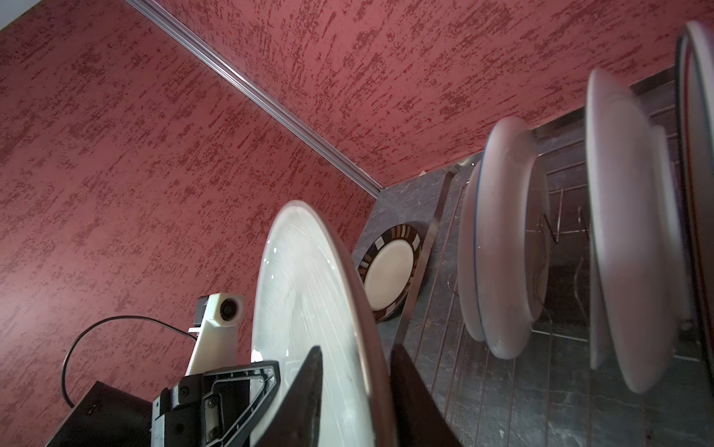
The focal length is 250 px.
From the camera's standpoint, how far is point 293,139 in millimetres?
812

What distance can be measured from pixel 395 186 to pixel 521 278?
63.0cm

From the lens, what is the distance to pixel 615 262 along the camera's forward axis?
4.46 inches

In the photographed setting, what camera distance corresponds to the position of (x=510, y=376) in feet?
0.926

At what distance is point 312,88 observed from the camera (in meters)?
0.644

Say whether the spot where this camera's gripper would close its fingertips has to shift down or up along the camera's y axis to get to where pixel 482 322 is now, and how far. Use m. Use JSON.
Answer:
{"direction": "down", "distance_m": 0.021}

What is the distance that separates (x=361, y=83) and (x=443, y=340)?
497 mm

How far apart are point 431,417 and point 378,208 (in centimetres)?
75.1

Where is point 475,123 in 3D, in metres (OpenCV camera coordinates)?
(0.252, -0.179, 0.513)

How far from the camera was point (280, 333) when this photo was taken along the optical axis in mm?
201

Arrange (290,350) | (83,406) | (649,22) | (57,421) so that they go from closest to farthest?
(290,350)
(83,406)
(649,22)
(57,421)

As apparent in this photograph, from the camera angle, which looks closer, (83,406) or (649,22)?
(83,406)

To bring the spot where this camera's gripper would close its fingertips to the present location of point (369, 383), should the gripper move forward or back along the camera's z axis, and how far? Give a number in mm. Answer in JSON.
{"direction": "back", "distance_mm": 26}

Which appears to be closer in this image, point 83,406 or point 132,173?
point 83,406

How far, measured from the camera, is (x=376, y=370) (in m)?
0.070

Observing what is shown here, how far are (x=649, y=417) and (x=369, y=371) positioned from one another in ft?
0.912

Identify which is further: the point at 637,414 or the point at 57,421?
the point at 57,421

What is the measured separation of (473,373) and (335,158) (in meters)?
0.683

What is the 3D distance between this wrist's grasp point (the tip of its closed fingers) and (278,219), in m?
0.114

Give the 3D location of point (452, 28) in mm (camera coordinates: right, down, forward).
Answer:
(154, -272, 385)

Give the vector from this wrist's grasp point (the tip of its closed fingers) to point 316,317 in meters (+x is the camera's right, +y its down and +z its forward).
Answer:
(-0.020, 0.005, 0.053)

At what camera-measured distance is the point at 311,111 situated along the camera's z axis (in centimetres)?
73.0

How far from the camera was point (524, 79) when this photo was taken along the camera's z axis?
15.82 inches

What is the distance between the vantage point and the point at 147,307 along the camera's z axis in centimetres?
60.1

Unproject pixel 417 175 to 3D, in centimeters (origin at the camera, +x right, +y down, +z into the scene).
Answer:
(19.6, -11.8, 75.6)

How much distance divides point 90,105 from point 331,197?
0.636 meters

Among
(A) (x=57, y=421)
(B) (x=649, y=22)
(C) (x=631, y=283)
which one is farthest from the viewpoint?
(A) (x=57, y=421)
